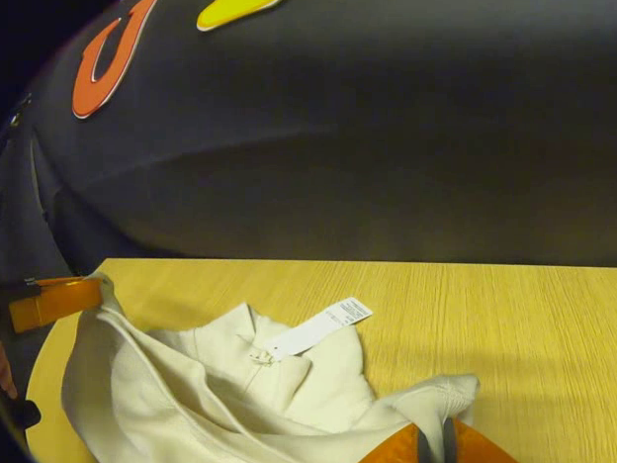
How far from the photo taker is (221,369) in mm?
272

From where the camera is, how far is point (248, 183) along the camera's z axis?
0.347 meters

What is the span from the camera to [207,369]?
27.5 cm

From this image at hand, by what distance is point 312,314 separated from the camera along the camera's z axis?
0.312m

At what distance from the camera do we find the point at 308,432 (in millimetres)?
190

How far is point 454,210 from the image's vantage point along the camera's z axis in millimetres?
277

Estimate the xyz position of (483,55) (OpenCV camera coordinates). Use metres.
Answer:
(0.112, -0.164, 0.187)

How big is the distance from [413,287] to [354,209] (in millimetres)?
110

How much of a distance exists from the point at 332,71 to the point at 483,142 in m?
0.148

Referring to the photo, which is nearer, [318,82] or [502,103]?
[502,103]

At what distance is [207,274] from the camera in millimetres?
439

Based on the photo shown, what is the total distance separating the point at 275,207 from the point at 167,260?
274 mm

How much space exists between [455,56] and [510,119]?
0.075 m

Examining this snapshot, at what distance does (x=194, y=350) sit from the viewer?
0.302 m

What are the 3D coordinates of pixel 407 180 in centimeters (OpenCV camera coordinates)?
(8.8, -5.4, 27.9)

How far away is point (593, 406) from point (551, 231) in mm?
199

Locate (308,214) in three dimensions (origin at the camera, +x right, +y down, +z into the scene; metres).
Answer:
(-0.001, -0.021, 0.344)

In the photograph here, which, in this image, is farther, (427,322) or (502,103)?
(427,322)

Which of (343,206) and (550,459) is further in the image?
(343,206)

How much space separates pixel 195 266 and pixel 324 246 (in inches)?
8.72

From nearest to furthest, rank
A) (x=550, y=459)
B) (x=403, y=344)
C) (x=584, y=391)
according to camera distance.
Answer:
(x=550, y=459) < (x=584, y=391) < (x=403, y=344)

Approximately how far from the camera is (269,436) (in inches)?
7.14

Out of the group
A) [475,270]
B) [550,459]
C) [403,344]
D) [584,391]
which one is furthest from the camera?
[475,270]
